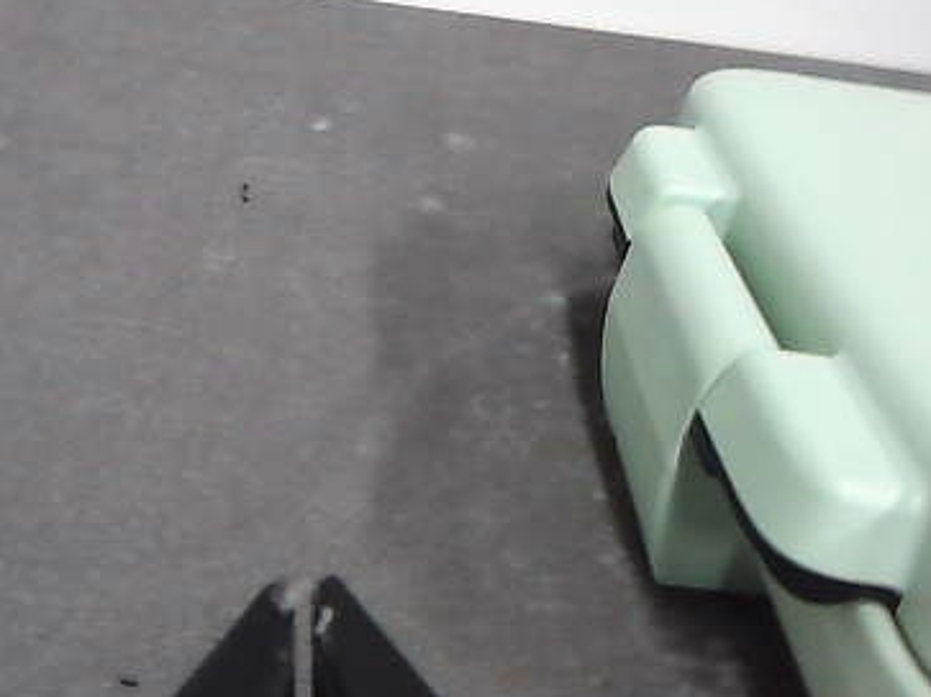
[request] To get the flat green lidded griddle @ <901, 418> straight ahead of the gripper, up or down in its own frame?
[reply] Down.
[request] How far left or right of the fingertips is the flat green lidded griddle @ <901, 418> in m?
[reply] Right 0.115 meters.
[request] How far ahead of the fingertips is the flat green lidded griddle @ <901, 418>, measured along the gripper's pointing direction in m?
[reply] 0.103 meters.
